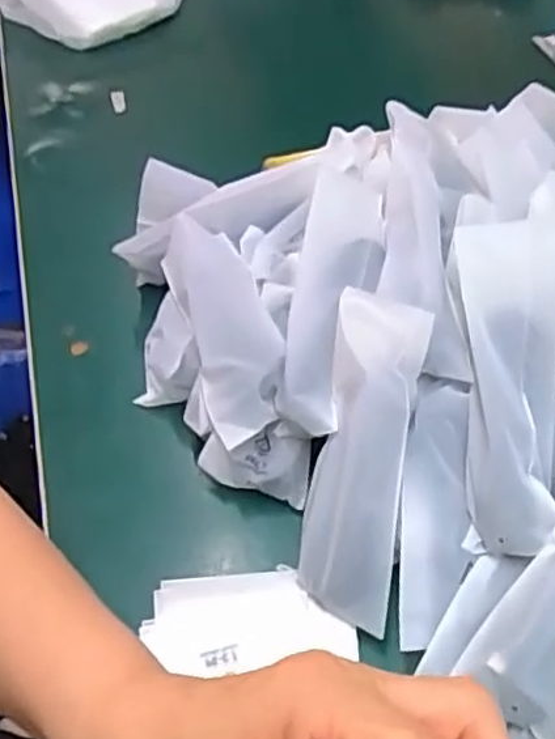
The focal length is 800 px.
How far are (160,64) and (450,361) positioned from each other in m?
0.482

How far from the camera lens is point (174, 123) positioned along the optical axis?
722mm

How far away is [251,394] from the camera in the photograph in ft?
1.320

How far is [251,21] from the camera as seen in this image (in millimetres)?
793

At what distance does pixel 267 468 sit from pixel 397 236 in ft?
0.465

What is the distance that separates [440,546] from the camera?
357 mm

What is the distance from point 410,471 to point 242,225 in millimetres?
209

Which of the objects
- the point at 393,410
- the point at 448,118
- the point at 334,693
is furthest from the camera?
the point at 448,118

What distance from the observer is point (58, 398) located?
1.601ft

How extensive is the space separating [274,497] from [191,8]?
0.529 meters

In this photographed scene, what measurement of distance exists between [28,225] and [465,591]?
0.413 m

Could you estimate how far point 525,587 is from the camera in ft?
1.056

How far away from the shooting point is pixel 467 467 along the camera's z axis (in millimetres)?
367

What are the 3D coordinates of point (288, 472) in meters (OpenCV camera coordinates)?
(0.006, 0.053, 0.405)

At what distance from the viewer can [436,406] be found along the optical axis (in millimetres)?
375

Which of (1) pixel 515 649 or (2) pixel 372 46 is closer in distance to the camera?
(1) pixel 515 649

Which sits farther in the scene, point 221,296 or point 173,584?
point 221,296

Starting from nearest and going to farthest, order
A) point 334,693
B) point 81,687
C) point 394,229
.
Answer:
point 334,693, point 81,687, point 394,229

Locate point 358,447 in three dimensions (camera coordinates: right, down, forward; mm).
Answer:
(38, 37, 365)

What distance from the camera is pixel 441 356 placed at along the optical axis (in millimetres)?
378

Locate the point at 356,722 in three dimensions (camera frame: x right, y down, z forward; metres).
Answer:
(0.020, 0.091, 0.196)

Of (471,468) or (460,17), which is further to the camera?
(460,17)

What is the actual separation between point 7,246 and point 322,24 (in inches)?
27.28
